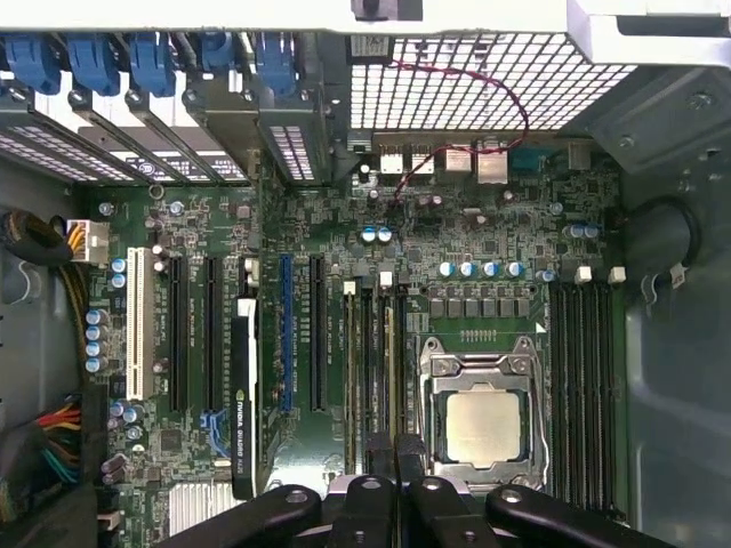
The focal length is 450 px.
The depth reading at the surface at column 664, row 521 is 0.245 m.
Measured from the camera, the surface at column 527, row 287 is 0.273 m away.
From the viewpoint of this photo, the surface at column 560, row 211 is 0.274 m away.
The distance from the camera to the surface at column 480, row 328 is 0.272 m.
